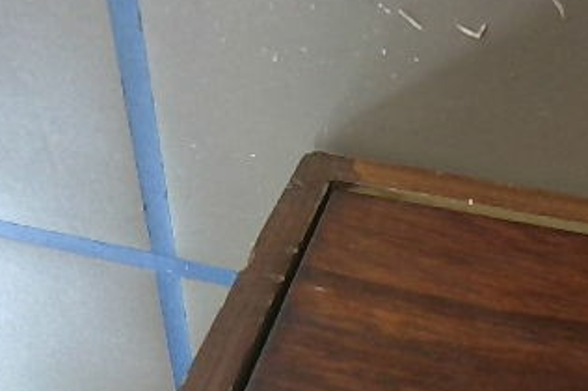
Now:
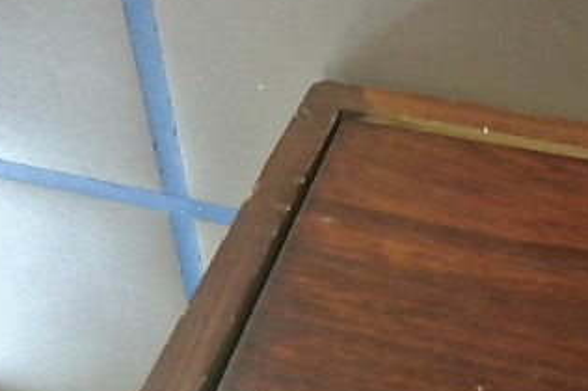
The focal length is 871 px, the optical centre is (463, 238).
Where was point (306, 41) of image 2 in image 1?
[298, 114]
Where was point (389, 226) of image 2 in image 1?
[380, 296]
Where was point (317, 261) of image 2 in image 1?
[311, 330]
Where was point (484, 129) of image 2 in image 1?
[469, 201]
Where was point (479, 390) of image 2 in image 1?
out of view
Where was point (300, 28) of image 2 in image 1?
[293, 102]
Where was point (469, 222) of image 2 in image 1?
[456, 293]
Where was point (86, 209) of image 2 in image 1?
[73, 266]
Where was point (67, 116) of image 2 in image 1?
[60, 178]
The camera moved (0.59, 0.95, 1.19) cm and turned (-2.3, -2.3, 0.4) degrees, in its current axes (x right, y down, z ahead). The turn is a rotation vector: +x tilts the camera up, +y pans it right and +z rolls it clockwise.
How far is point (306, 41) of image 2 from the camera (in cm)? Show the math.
Same point in image 1: (298, 114)
Lens distortion: small
Corrected for the turn = (298, 114) rotated by (2.3, 2.3, -0.4) degrees = (332, 80)
Shift in y = 80 - 41 = 39 px
Pixels from centre = 80 - 238 = -158 px
Depth = (focal length × move down - pixels from centre × move ahead) / shift = (871 × 0.95 - (-158) × 1.19) / 39 = (827.45 - (-188.02)) / 39 = 1015.47 / 39 = 26.0 cm
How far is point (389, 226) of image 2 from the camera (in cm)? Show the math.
Same point in image 1: (380, 296)
Lens distortion: small
Corrected for the turn = (380, 296) rotated by (2.3, 2.3, -0.4) degrees = (416, 261)
Shift in y = 261 - 226 = 35 px
Pixels from centre = 261 - 238 = 23 px
Depth = (focal length × move down - pixels from centre × move ahead) / shift = (871 × 0.95 - 23 × 1.19) / 35 = (827.45 - 27.37) / 35 = 800.08 / 35 = 22.9 cm
